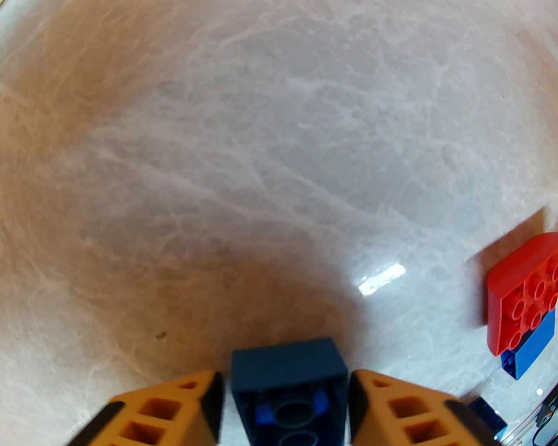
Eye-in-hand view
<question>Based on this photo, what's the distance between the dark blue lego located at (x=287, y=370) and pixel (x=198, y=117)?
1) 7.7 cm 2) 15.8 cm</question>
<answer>1</answer>
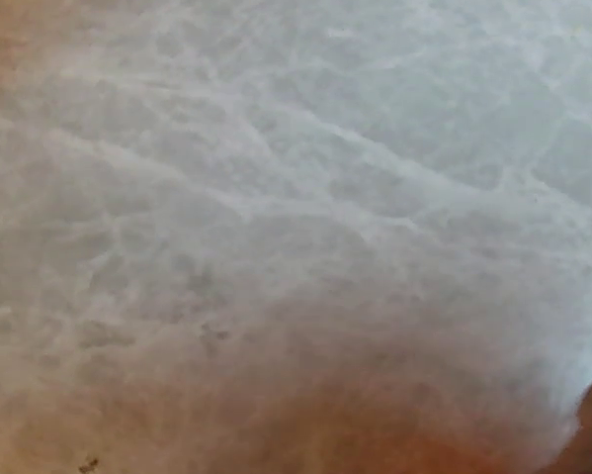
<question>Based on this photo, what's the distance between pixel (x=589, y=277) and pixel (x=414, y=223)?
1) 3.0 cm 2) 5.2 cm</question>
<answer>1</answer>
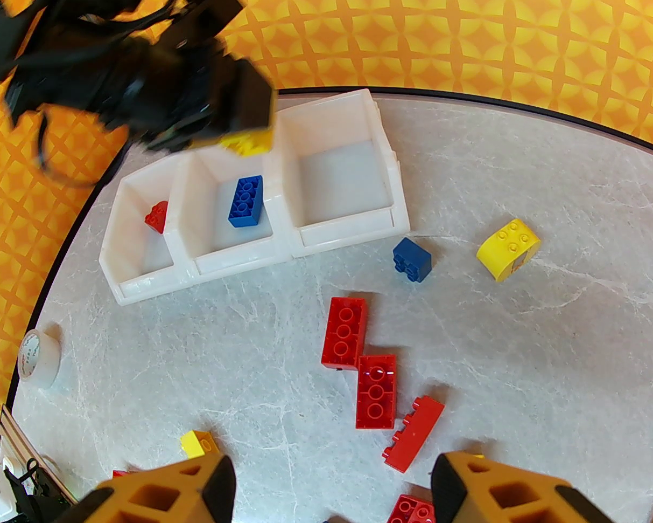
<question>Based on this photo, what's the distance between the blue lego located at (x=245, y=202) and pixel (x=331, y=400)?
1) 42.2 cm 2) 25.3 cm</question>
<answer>2</answer>
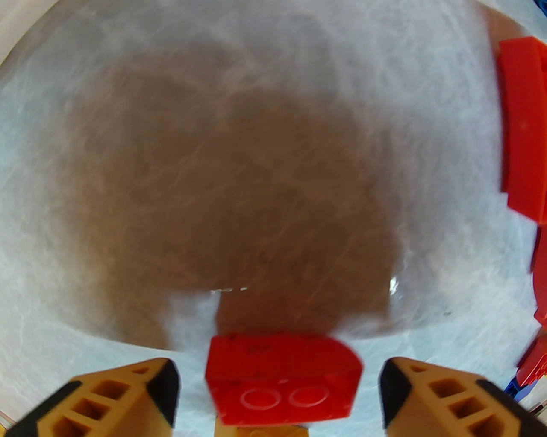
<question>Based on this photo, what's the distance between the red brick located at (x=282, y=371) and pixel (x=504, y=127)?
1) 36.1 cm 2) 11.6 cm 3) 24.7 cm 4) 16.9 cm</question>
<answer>2</answer>
